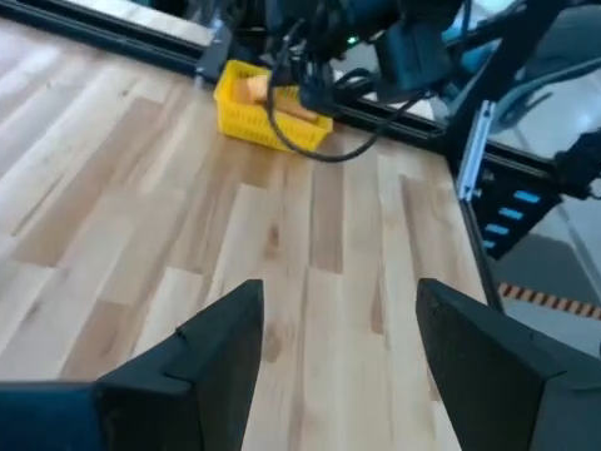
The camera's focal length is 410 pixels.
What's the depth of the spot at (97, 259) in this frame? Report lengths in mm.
369 millimetres
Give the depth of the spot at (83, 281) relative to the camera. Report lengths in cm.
35.3 centimetres
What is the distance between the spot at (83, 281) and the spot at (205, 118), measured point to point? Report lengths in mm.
291 millimetres
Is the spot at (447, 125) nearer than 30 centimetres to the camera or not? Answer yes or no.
No
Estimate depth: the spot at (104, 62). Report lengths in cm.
58.2 centimetres
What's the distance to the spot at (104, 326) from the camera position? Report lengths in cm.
33.1 centimetres
